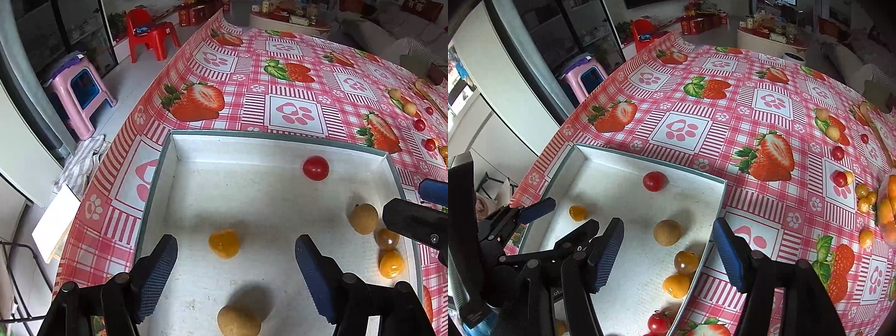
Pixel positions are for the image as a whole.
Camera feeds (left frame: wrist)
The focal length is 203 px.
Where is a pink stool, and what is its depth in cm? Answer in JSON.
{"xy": [80, 98], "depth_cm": 87.4}
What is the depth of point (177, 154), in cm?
17.6
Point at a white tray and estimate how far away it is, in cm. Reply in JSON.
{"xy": [267, 137], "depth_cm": 16.1}
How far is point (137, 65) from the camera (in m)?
1.430
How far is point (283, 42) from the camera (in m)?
0.376
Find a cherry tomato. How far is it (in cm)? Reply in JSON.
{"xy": [315, 167], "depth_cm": 16.5}
